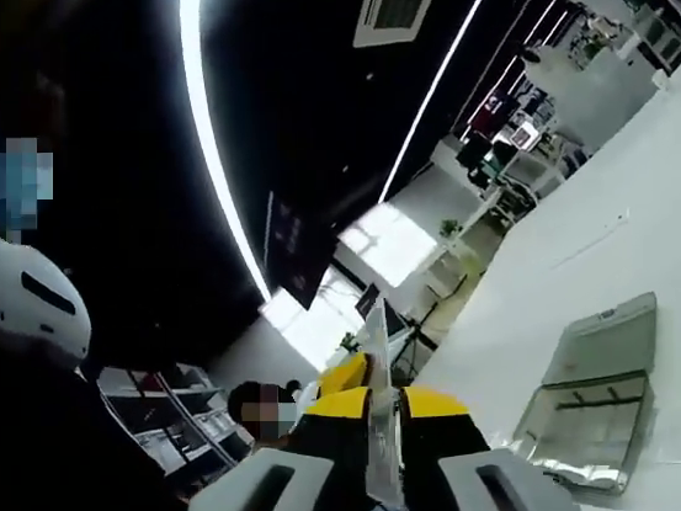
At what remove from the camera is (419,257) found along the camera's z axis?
547.1 cm

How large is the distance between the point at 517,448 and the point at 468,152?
4275 mm

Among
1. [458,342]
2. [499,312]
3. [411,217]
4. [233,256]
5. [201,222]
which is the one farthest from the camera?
[411,217]

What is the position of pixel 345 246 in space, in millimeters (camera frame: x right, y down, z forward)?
(109, -189, 5715)

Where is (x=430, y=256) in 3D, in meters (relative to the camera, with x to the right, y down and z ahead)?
(1.916, 0.014, 5.330)

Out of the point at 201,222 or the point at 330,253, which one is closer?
the point at 330,253

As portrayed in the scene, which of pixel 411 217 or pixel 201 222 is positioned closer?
pixel 201 222

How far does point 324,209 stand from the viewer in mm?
4581

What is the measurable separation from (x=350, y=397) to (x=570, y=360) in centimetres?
33.6

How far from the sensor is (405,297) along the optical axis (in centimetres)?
516.9

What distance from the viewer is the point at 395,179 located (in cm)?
583.3

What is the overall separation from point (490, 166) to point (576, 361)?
4330mm

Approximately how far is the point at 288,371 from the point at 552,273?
467.3 centimetres

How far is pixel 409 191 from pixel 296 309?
3818mm

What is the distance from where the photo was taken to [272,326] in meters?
4.734

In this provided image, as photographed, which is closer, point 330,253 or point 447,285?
point 330,253

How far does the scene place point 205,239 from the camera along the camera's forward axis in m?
2.866

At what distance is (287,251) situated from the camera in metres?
1.161

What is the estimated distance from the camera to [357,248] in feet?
18.615

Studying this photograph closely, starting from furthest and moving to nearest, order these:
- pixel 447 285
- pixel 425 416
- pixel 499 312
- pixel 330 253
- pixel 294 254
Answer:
pixel 447 285, pixel 294 254, pixel 330 253, pixel 499 312, pixel 425 416

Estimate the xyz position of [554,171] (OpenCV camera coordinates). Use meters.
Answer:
(1.779, -0.771, 1.573)

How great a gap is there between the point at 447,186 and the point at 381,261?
2.660 metres

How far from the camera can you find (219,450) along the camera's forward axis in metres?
1.440
